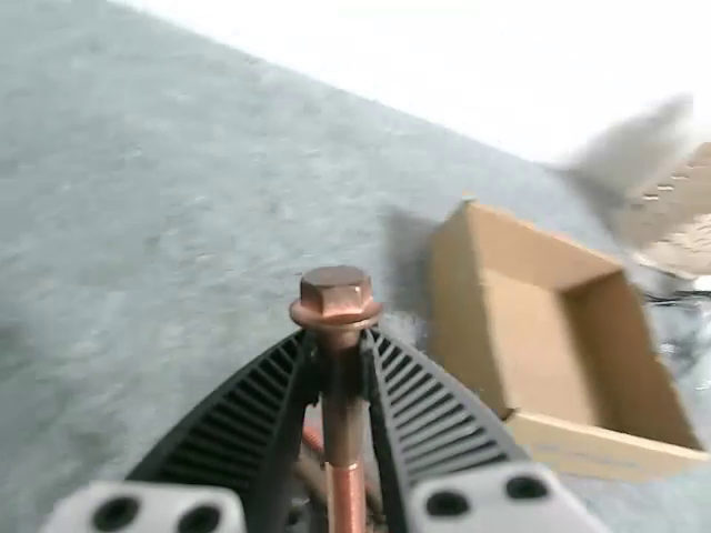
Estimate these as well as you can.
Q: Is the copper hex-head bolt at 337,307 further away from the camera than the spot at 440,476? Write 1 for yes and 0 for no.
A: 1
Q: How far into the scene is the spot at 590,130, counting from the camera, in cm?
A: 51 cm
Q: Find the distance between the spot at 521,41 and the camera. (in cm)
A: 42 cm
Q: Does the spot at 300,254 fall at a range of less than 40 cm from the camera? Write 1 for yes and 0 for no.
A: 1
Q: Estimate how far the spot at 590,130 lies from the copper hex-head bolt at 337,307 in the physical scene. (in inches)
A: 19 in
